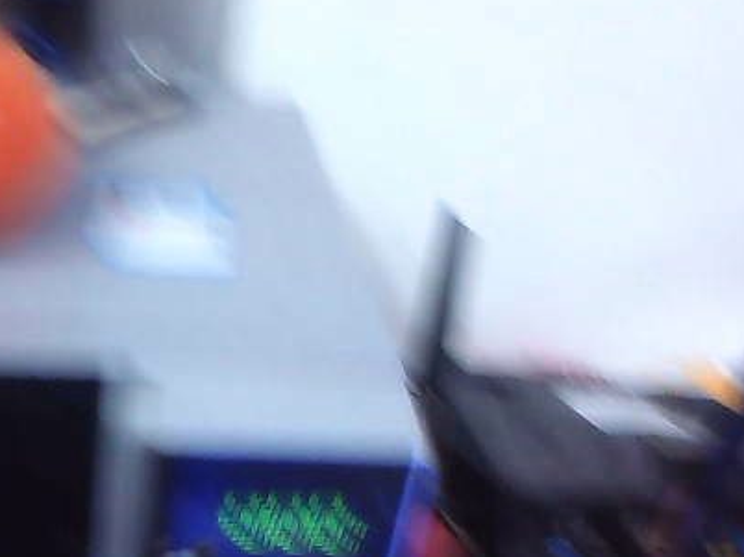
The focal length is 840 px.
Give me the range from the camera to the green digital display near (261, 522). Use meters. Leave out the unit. 0.228
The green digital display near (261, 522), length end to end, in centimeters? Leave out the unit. 4.1
